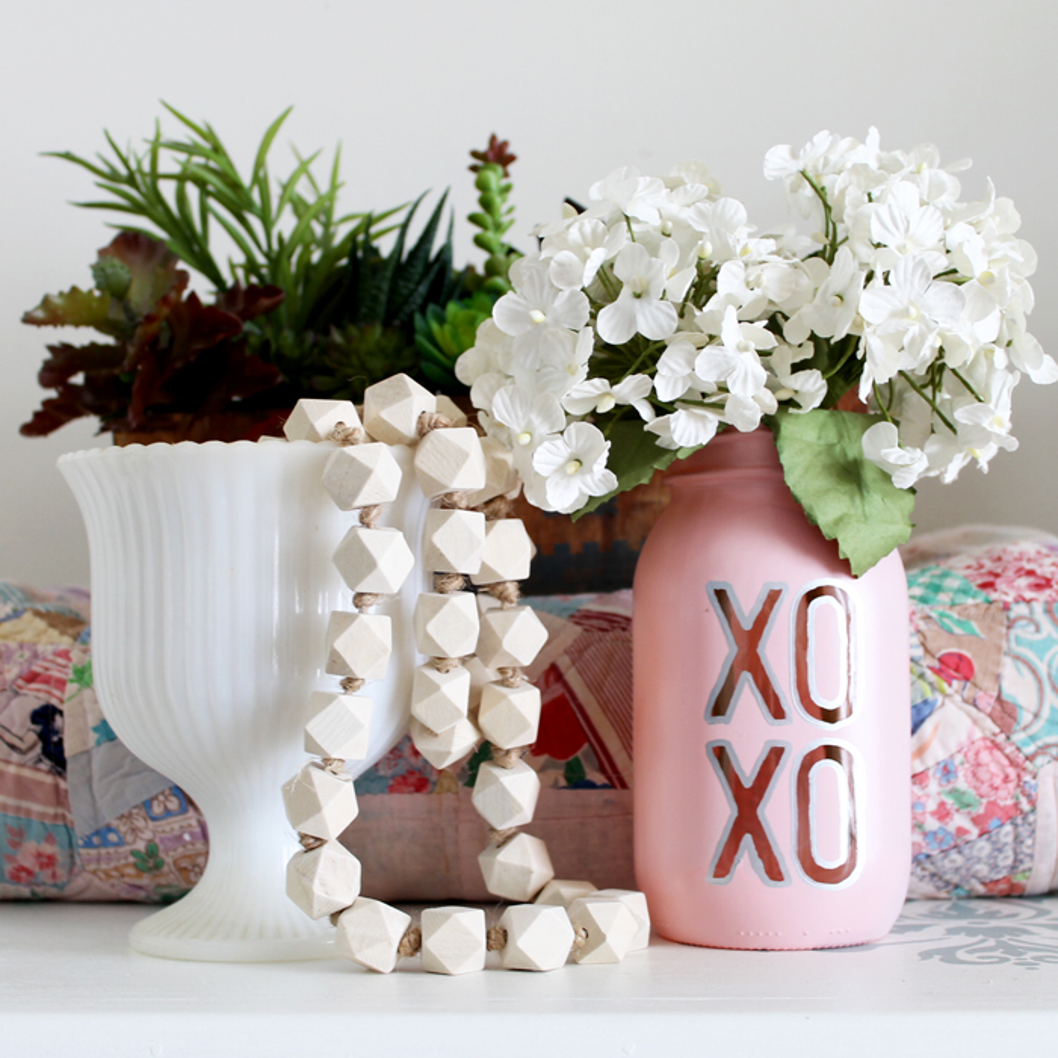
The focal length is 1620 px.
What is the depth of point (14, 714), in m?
0.62
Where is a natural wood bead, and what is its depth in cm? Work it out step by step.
Pixel: (361, 476)
Edge pixels: (324, 479), (399, 472)
Span in pixels = √((399 − 324)² + (479 − 472)²) = 75 px
Real span ≈ 2.4 cm
Depth = focal length × real span / span in pixels = 1620 × 2.4 / 75 = 51.8 cm
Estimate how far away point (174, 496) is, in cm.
52.8
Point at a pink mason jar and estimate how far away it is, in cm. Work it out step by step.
Pixel: (765, 715)
Edge pixels: (738, 434), (788, 946)
Span in pixels = √((788 − 738)² + (946 − 434)²) = 514 px
Real span ≈ 17.0 cm
Depth = focal length × real span / span in pixels = 1620 × 17.0 / 514 = 53.6 cm
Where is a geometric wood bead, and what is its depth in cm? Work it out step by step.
Pixel: (374, 559)
Edge pixels: (334, 552), (413, 566)
Span in pixels = √((413 − 334)² + (566 − 552)²) = 80 px
Real span ≈ 2.5 cm
Depth = focal length × real span / span in pixels = 1620 × 2.5 / 80 = 50.6 cm
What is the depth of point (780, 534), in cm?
53.8
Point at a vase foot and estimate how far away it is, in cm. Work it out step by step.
Pixel: (232, 933)
Edge pixels: (132, 930), (333, 937)
Span in pixels = √((333 − 132)² + (937 − 930)²) = 201 px
Real span ≈ 6.6 cm
Depth = focal length × real span / span in pixels = 1620 × 6.6 / 201 = 53.2 cm
